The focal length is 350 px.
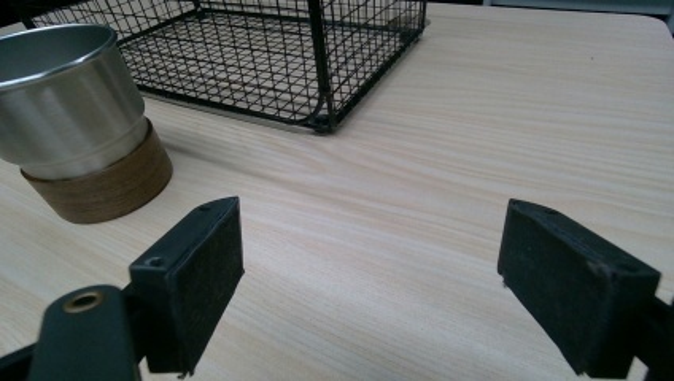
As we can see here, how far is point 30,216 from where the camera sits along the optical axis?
0.667 ft

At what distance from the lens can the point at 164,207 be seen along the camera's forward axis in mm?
202

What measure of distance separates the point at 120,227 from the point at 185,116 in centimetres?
11.6

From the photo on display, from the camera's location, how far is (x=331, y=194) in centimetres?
20.0

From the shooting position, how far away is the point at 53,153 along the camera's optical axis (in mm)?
163

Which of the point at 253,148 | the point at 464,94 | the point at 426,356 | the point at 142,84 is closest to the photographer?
the point at 426,356

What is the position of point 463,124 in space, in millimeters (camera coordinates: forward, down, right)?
(242, -46, 89)

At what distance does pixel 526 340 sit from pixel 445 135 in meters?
0.14

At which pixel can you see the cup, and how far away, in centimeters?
(75, 119), 15.8 centimeters

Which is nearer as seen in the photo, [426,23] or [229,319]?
[229,319]

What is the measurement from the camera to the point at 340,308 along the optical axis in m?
0.15

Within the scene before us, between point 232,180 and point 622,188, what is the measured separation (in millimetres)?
223

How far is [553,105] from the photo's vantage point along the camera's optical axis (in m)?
0.25

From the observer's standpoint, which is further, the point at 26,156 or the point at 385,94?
the point at 385,94

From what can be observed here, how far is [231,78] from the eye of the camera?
0.32 m

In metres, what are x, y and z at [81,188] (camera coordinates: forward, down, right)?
(0.179, -0.001, -0.133)

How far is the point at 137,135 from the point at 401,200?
0.15 m

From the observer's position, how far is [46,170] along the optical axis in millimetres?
170

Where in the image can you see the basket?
[271, 54]
